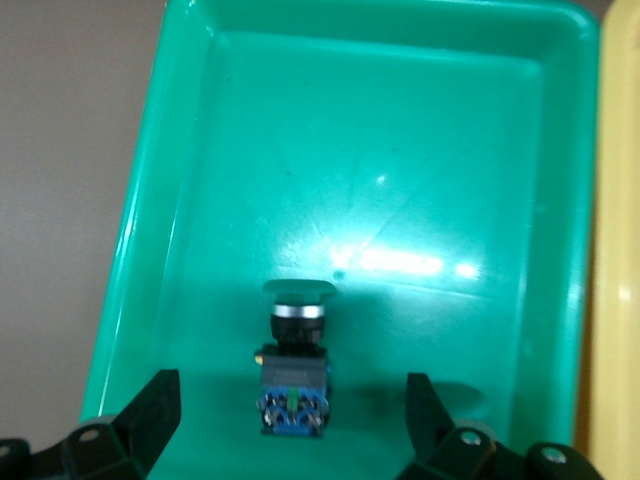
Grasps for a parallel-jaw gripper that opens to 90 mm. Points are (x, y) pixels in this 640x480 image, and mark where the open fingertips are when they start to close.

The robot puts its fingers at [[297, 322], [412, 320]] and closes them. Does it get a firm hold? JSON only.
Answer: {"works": false, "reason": "finger_hits_object"}

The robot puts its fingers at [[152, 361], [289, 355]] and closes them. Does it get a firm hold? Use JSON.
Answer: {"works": false, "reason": "finger_hits_object"}

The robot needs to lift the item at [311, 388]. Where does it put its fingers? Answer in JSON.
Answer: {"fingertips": [[237, 348], [349, 355]]}

